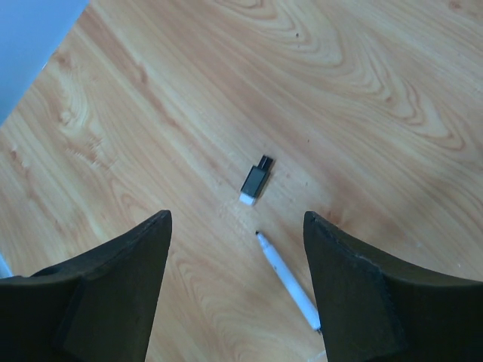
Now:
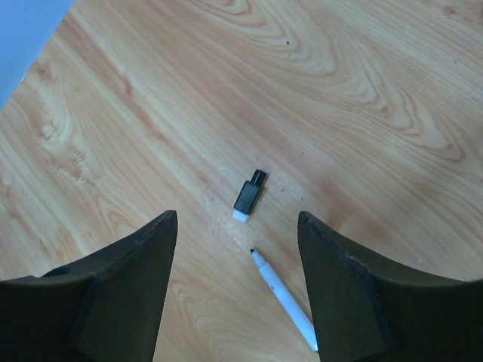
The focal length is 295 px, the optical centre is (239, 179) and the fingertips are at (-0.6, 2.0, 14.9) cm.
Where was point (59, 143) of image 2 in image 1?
[77, 128]
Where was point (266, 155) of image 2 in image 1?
[273, 142]
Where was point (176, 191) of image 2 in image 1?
[186, 175]
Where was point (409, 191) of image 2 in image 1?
[410, 178]
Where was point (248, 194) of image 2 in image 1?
[255, 178]
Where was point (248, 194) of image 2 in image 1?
[254, 178]
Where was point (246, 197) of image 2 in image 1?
[252, 181]
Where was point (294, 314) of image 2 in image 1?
[295, 294]
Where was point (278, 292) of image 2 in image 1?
[281, 272]
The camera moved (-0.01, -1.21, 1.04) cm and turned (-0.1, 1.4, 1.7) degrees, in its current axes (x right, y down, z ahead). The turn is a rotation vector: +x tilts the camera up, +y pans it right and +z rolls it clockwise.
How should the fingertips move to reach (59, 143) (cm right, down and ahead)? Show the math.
Match in image 1: (77, 128)
Lens distortion: small
Corrected for the turn = (77, 128) rotated by (0.1, -1.4, -1.7) degrees = (66, 132)
Parallax in y = 132 - 143 = -11 px
Pixels from centre = 132 - 179 = -47 px
Depth = (focal length * move down - pixels from centre * move ahead) / parallax = (295 * (-1.21) - (-47) * 1.04) / (-11) = (-356.95 - (-48.88)) / (-11) = -308.07 / (-11) = 28.0 cm
Right of the camera ~ -17.3 cm
Down from the camera ~ -3.4 cm
Offset = (right, down, depth) - fingertips = (-17.3, -3.4, 28.0) - (-0.6, 2.0, 14.9) = (-16.7, -5.4, 13.1) cm
If I closed now, would that point be between the fingertips? no
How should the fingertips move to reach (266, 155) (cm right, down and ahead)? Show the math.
Match in image 1: (273, 142)
Lens distortion: small
Corrected for the turn = (273, 142) rotated by (0.1, -1.4, -1.7) degrees = (265, 141)
Parallax in y = 141 - 155 = -14 px
Pixels from centre = 141 - 179 = -38 px
Depth = (focal length * move down - pixels from centre * move ahead) / parallax = (295 * (-1.21) - (-38) * 1.04) / (-14) = (-356.95 - (-39.52)) / (-14) = -317.43 / (-14) = 22.7 cm
Right of the camera = (x - centre x) * depth / focal length = (266 - 239) * 22.7 / 295 = 2.1 cm
Down from the camera = (y - centre y) * depth / focal length = (155 - 179) * 22.7 / 295 = -1.8 cm
Offset = (right, down, depth) - fingertips = (2.1, -1.8, 22.7) - (-0.6, 2.0, 14.9) = (2.7, -3.8, 7.8) cm
If I closed now, would that point be between the fingertips? no
